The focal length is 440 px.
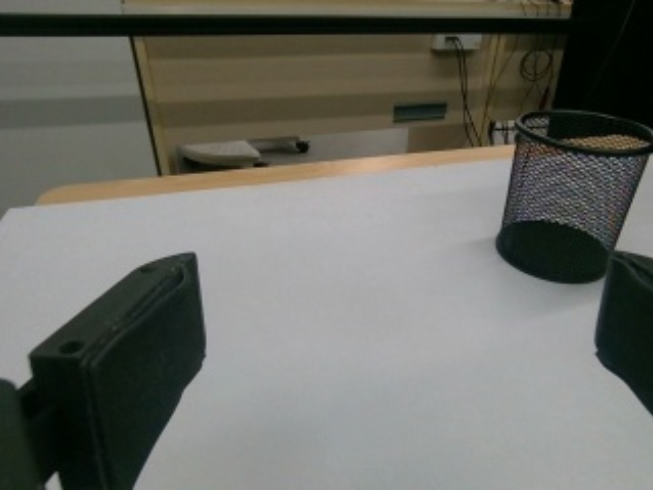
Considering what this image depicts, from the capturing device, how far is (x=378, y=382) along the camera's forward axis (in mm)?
223

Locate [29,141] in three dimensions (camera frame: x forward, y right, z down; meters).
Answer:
(1.237, -0.807, -0.281)

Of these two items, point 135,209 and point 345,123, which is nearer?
point 135,209

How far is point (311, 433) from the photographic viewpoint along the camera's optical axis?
198 millimetres

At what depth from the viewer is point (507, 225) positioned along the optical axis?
31.7 cm

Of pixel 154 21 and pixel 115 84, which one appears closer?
pixel 154 21

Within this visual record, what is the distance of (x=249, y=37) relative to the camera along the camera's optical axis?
4.259 feet

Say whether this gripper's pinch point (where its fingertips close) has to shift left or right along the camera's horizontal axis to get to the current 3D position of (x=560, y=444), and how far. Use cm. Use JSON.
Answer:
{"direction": "right", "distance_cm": 8.8}

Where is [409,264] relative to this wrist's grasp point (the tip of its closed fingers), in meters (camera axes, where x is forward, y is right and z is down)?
(0.204, 0.043, 0.007)

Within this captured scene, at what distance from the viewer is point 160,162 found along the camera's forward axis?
138.8 centimetres

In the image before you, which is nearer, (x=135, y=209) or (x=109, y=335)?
(x=109, y=335)

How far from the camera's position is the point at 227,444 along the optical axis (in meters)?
0.20

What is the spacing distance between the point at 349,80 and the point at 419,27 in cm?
35.4

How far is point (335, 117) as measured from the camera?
4.962 ft

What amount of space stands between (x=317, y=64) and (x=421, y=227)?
1177 millimetres

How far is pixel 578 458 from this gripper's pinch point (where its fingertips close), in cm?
14.7

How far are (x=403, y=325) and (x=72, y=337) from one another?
8.48 inches

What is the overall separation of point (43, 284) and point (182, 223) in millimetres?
107

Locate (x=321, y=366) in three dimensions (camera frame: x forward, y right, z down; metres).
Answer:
(0.233, -0.002, 0.064)

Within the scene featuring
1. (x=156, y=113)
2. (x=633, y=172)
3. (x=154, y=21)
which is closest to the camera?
(x=633, y=172)

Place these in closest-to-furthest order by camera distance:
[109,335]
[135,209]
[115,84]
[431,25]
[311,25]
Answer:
[109,335] → [135,209] → [311,25] → [431,25] → [115,84]

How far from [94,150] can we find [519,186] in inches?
51.41

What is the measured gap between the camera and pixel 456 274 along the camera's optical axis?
30.5 cm

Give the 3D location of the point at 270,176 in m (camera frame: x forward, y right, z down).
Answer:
(0.512, -0.064, -0.079)

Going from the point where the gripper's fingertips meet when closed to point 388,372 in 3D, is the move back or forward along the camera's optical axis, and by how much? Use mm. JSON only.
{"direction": "forward", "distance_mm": 117}

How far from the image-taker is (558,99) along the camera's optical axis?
143.7 centimetres

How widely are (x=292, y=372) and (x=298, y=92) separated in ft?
4.35
